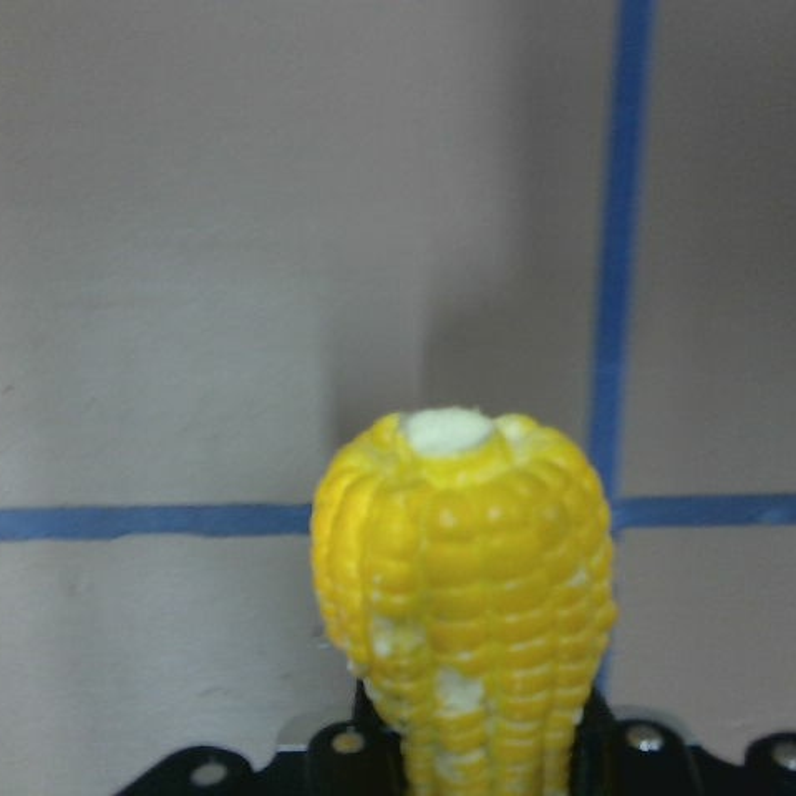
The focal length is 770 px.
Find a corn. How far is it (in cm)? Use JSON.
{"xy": [463, 551], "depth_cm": 11.0}
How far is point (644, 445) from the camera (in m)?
0.235
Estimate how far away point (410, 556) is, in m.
0.111
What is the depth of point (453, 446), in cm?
12.1
